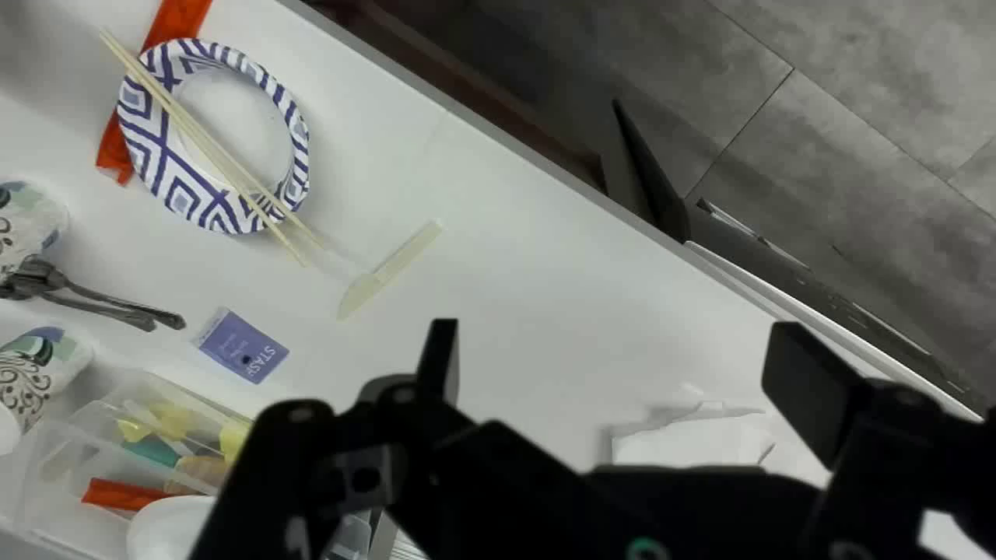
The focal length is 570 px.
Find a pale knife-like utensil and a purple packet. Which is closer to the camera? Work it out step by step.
Pale knife-like utensil: pixel (389, 268), depth ≈ 52.6 cm
Purple packet: pixel (241, 345), depth ≈ 57.9 cm
Comparison: 52.6 < 57.9
Closer: pale knife-like utensil
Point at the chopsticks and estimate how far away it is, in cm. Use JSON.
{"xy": [204, 141], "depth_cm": 47.4}
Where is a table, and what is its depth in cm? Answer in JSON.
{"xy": [529, 311], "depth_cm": 53.8}
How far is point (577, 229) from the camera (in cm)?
49.4
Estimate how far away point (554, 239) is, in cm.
49.9
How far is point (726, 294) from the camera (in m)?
0.515
